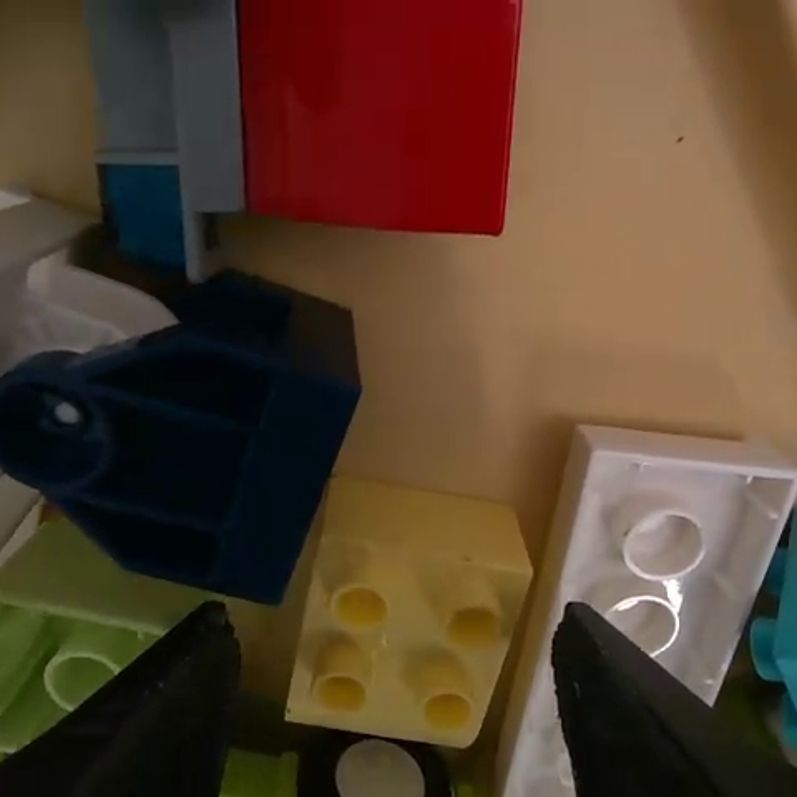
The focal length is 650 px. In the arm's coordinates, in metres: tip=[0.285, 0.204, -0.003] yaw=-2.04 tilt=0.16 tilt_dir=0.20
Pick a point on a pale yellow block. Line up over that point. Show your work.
Pale yellow block: pixel (420, 573)
Going straight down, the gripper lands at: (395, 623)
Error right in the image: about 0.004 m
Error up in the image: about 0.009 m
Image right, in the arm's axes = (cos(yaw), sin(yaw)) = (cos(-2.04), sin(-2.04)) = (-0.452, -0.892)
Image up, in the arm's axes = (-sin(yaw), cos(yaw)) = (0.892, -0.452)
Move = error right * image right + error up * image up = 0.004 * (-0.452, -0.892) + 0.009 * (0.892, -0.452) = (0.006, -0.008) m
New position = tip + move = (0.285, 0.204) + (0.006, -0.008) = (0.291, 0.196) m
Length of the move = sqrt(0.006^2 + (-0.008)^2) = 0.010 m
Lined up already (within 0.02 m)? 0.010 < 0.02, so yes
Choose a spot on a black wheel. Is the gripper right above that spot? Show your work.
Black wheel: pixel (344, 764)
Going straight down, the gripper lands at: (395, 623)
Error right in the image: about -0.010 m
Error up in the image: about -0.038 m
Image right, in the arm's axes = (cos(yaw), sin(yaw)) = (cos(-2.04), sin(-2.04)) = (-0.452, -0.892)
Image up, in the arm's axes = (-sin(yaw), cos(yaw)) = (0.892, -0.452)
Move = error right * image right + error up * image up = -0.010 * (-0.452, -0.892) + (-0.038) * (0.892, -0.452) = (-0.029, 0.026) m
New position = tip + move = (0.285, 0.204) + (-0.029, 0.026) = (0.256, 0.230) m
Length of the move = sqrt((-0.029)^2 + 0.026^2) = 0.039 m
Lined up (within 0.02 m)? 0.039 >= 0.02, so no
